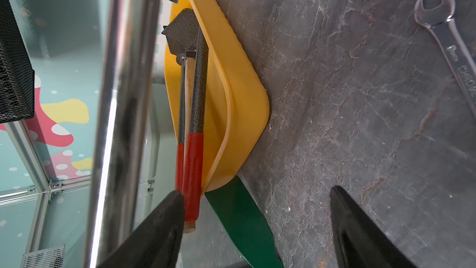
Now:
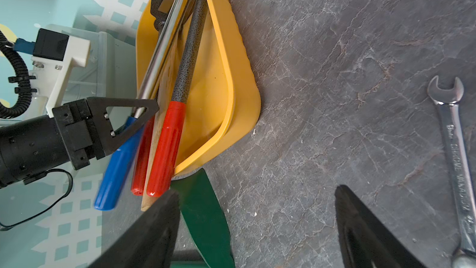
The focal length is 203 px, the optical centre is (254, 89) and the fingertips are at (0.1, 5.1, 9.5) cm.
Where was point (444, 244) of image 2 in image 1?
out of view
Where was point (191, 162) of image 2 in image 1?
[214, 173]
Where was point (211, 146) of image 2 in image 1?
[222, 153]
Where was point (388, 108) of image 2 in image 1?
[382, 55]
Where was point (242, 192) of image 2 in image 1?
[273, 189]
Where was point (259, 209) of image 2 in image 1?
[291, 203]
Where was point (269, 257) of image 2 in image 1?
[311, 252]
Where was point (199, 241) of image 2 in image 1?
[241, 245]
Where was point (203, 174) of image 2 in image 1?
[239, 182]
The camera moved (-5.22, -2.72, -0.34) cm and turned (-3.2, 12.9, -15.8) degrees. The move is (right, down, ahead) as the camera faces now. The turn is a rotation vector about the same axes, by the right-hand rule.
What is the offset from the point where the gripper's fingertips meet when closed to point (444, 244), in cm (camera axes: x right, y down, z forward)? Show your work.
In image 1: out of view, so can't triangulate
Estimated depth ≈ 14.6 cm
Right of the camera ≈ 13.6 cm
Down from the camera ≈ 10.4 cm
From the fingertips = (right, down, depth) − fingertips = (13.6, 10.4, 14.6) − (0.1, 5.1, 9.5) = (13.5, 5.3, 5.1) cm
Would closing now pinch that exact spot? no
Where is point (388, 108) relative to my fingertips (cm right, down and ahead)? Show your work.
In image 1: (382, 55)
Lens distortion: small
With the camera's turn undone = (382, 55) rotated by (3.2, -12.9, 15.8) degrees = (331, 74)
Disparity in x = 331 − 388 = -57 px
Pixels from centre = 331 − 254 = 77 px
Depth = (focal length × move right − pixels from centre × move ahead) ÷ disparity = (203 × (-5.22) − 77 × (-0.34)) ÷ (-57) = (-1059.66 − (-26.18)) ÷ (-57) = -1033.48 ÷ (-57) = 18.1 cm
Right of the camera = (x − centre x) × depth ÷ focal length = (388 − 254) × 18.1 ÷ 203 = 11.9 cm
Down from the camera = (y − centre y) × depth ÷ focal length = (108 − 89) × 18.1 ÷ 203 = 1.7 cm
From the fingertips = (right, down, depth) − fingertips = (11.9, 1.7, 18.1) − (0.1, 5.1, 9.5) = (11.8, -3.4, 8.6) cm
Would closing now pinch that exact spot? no
